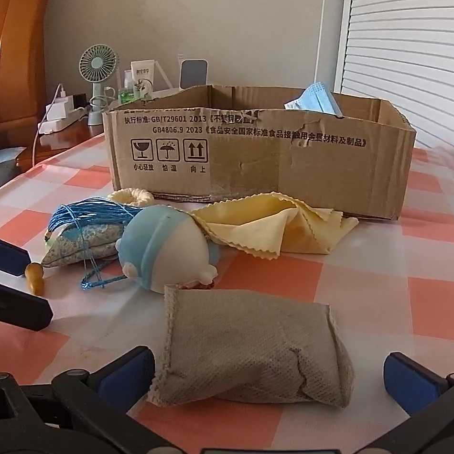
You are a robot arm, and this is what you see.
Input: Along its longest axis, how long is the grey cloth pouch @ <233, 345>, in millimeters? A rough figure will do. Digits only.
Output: 77
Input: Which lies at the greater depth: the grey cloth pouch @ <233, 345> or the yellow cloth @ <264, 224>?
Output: yellow cloth
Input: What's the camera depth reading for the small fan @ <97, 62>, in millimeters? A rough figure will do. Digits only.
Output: 702
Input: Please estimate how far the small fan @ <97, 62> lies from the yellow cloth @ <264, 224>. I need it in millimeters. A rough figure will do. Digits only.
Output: 828
